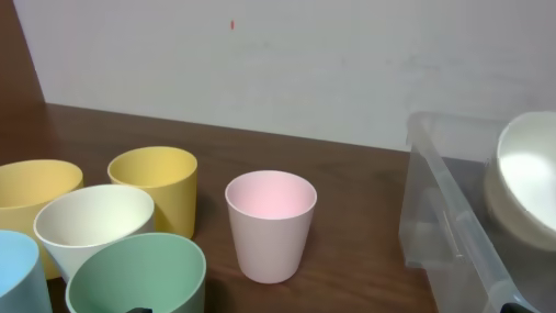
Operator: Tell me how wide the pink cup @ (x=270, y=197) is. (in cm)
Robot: 7
